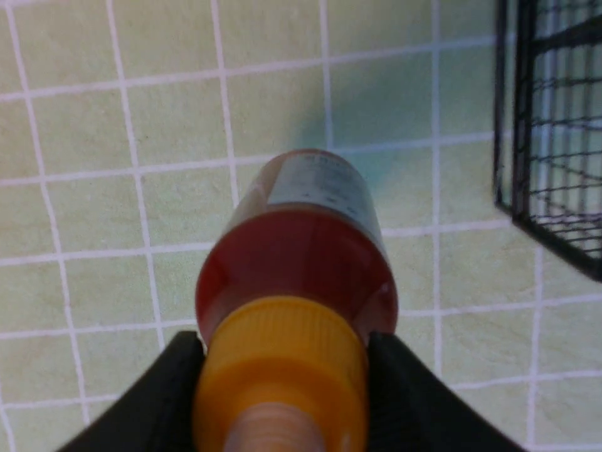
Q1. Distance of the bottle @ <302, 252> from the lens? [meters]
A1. approximately 0.129 meters

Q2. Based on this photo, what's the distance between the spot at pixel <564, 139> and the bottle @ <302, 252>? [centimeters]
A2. approximately 18.2 centimeters

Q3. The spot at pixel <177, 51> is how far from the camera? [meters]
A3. approximately 0.261 meters

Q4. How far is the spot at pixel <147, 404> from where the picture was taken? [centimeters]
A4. approximately 8.5 centimeters

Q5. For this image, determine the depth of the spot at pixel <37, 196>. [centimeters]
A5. approximately 28.2 centimeters

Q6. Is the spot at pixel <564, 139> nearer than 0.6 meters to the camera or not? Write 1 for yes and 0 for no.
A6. 1

